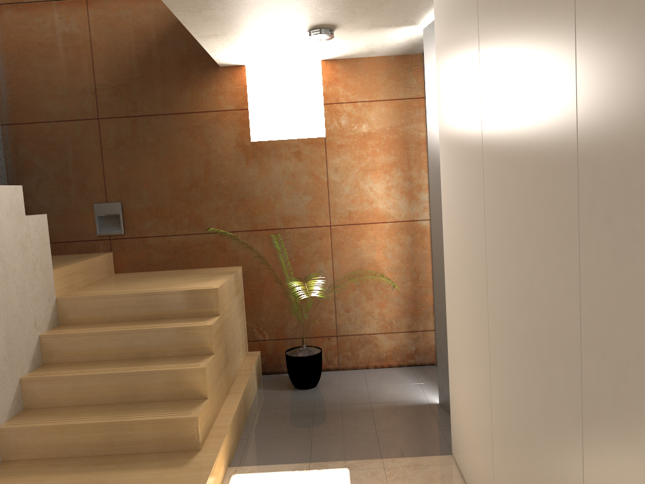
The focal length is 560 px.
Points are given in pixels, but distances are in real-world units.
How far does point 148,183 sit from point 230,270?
39.4 inches

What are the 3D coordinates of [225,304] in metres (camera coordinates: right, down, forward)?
(-0.66, 0.43, 3.80)

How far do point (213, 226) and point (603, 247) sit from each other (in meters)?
3.66

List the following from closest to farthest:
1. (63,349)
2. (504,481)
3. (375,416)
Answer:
(504,481), (63,349), (375,416)

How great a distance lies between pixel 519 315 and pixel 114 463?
2160 mm

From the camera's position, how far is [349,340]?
4634 millimetres

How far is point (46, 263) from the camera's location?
3513 millimetres

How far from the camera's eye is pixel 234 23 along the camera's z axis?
3.31 m

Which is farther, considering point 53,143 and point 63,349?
point 53,143

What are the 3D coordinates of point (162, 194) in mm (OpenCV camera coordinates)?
(-1295, -386, 4530)

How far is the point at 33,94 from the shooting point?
4460 millimetres

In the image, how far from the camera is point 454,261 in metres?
2.70

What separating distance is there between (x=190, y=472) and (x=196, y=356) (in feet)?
2.62

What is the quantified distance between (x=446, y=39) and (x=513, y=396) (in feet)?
5.30

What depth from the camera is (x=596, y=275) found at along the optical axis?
1255mm

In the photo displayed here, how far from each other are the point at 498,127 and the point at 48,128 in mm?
3847

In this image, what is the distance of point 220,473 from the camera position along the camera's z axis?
2.88 metres

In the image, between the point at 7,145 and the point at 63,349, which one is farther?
the point at 7,145

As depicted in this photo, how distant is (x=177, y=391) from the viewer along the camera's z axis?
3.14 metres

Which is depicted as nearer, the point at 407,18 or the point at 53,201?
the point at 407,18

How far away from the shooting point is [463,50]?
2.29 metres

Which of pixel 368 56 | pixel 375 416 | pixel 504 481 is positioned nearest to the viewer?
pixel 504 481

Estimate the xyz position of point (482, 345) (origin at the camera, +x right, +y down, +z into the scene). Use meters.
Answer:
(0.65, 0.42, 2.28)
